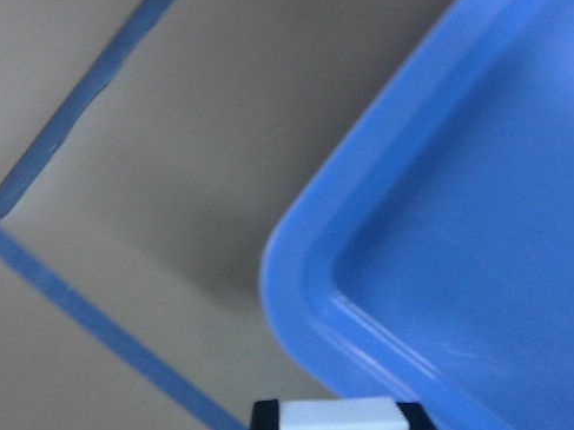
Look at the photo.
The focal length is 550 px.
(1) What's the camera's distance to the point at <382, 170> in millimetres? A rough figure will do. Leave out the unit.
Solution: 217
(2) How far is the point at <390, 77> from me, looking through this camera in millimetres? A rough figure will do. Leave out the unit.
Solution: 218
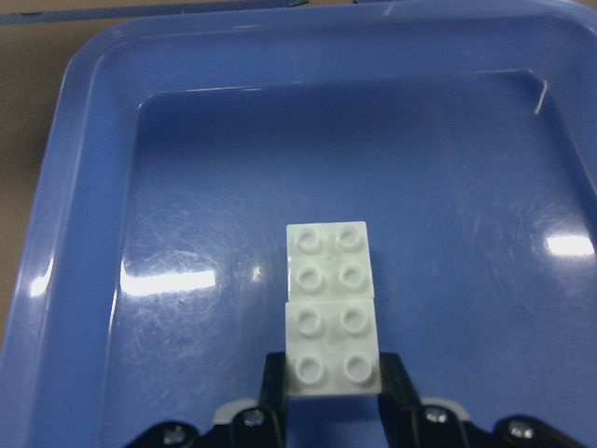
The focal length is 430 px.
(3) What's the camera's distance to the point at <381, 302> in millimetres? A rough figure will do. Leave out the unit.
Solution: 178
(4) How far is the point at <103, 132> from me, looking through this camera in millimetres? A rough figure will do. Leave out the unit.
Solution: 200
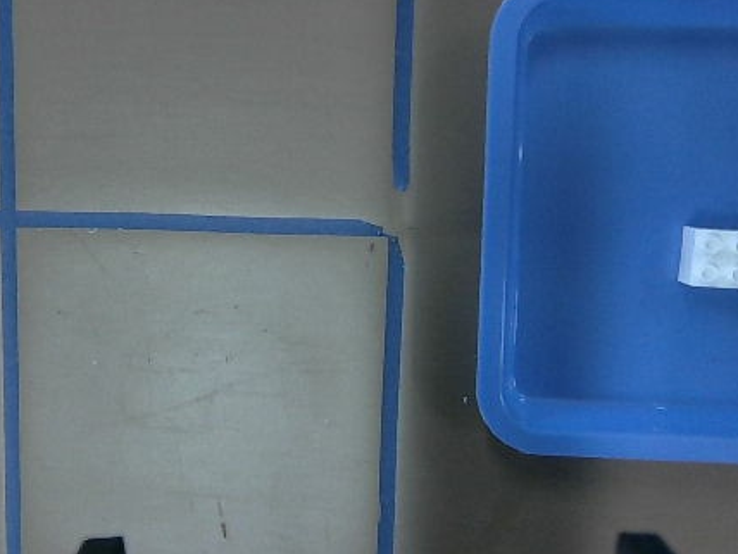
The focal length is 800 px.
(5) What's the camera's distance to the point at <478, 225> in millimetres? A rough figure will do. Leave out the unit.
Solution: 480
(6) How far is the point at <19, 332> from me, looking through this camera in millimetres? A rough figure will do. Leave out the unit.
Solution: 497
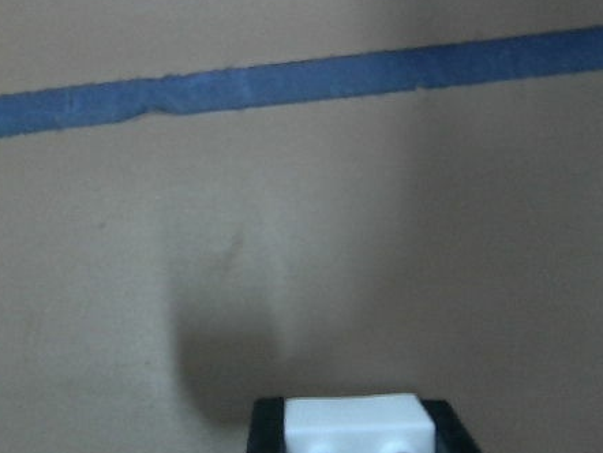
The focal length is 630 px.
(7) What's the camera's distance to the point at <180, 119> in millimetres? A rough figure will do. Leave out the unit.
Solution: 162
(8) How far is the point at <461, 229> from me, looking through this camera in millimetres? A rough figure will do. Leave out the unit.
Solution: 160
